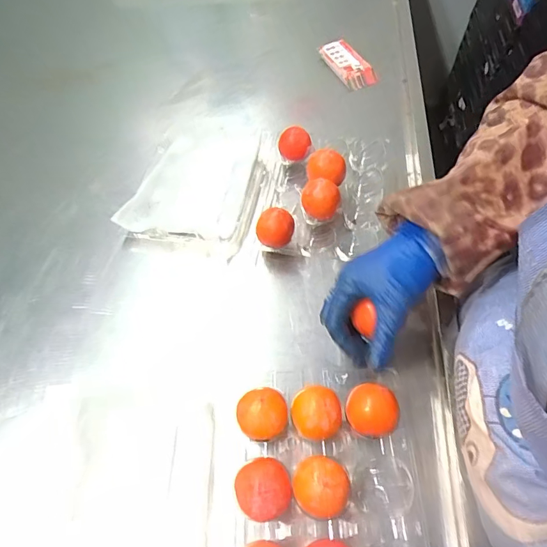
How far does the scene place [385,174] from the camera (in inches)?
20.95

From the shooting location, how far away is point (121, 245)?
20.50 inches

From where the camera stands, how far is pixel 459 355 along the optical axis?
1.127 ft

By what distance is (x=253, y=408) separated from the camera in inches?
13.99

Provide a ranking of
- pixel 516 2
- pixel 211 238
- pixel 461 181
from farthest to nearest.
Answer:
pixel 516 2, pixel 211 238, pixel 461 181

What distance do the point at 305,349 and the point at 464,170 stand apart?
0.226 meters

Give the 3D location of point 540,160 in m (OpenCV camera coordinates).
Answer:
(0.204, -0.086, 0.321)

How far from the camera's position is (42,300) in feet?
1.556

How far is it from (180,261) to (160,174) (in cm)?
13.7

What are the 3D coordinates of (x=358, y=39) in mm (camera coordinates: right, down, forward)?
(165, -456, 817)

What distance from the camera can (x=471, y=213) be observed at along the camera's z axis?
1.047ft

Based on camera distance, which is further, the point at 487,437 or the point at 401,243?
the point at 401,243

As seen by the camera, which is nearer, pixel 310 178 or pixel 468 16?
pixel 310 178

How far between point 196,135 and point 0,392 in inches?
15.73

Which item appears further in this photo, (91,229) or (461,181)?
(91,229)

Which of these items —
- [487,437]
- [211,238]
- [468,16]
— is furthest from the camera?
[468,16]

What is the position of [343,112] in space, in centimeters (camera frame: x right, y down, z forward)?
(11.0, -25.4, 65.9)

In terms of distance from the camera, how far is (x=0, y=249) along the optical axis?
1.656ft

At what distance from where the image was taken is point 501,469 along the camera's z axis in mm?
278

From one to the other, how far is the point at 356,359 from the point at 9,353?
36.4cm

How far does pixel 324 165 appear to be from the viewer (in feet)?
1.630

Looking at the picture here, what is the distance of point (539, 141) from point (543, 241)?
0.424 ft

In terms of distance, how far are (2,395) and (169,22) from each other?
39.23 inches
